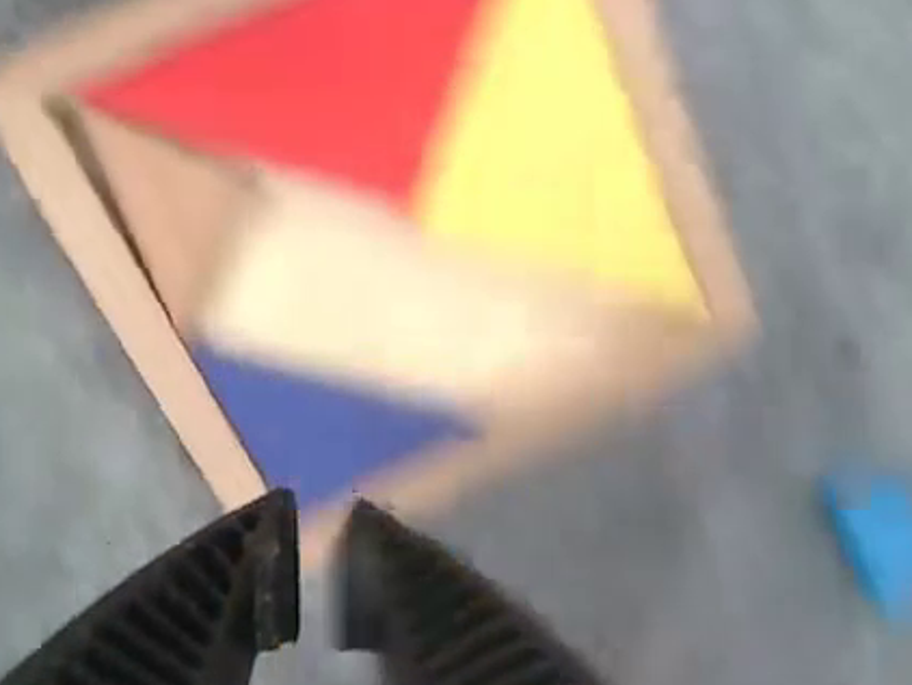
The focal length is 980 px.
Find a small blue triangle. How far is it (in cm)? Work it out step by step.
Location: (887, 534)
Edges: (860, 590), (890, 477)
Size in pixels = √((890 - 860)² + (590 - 477)²) = 117 px
Physical size ≈ 2.9 cm
Distance = focal length × physical size / size in pixels = 980 × 2.9 / 117 = 24.3 cm
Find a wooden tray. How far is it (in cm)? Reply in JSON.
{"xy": [104, 275], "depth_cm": 19.5}
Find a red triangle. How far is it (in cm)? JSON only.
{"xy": [312, 70], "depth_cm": 19.2}
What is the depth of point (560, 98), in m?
0.202
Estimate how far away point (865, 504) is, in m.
0.244
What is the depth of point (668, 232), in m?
0.214
